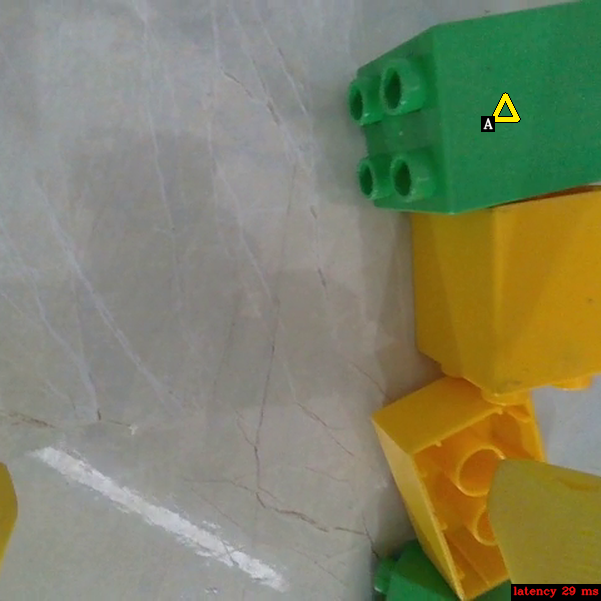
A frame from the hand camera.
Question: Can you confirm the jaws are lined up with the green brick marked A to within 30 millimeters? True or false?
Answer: false

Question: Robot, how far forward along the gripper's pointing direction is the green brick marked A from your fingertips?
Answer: 23 millimeters

